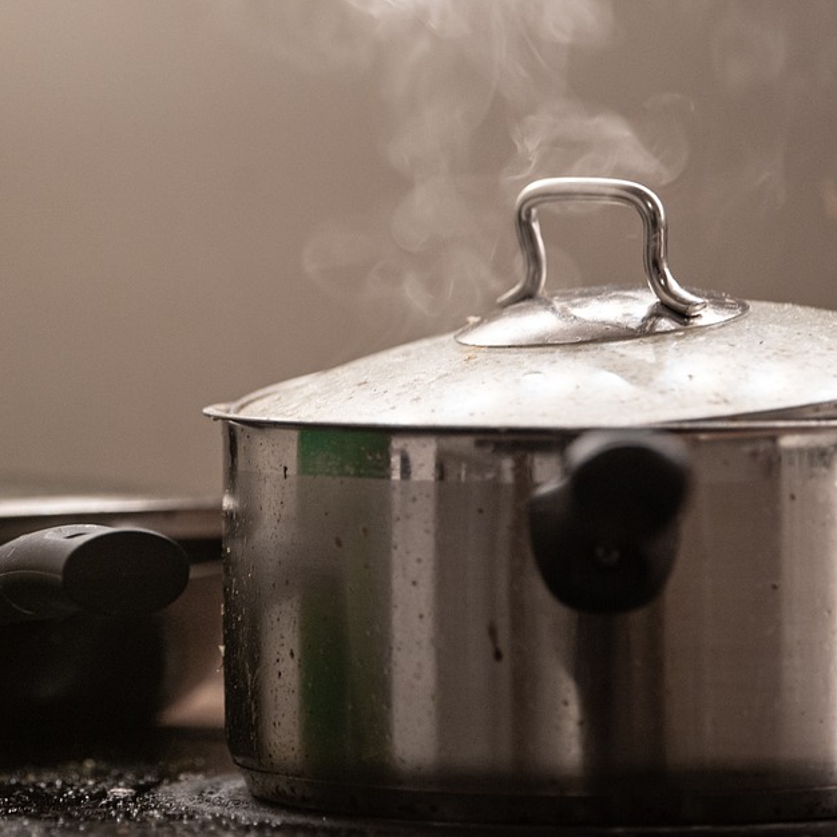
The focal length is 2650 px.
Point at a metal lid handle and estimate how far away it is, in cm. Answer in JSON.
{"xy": [610, 195], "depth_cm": 74.7}
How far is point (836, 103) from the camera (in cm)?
112.2
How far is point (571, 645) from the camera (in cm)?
65.7
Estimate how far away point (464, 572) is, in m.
0.665
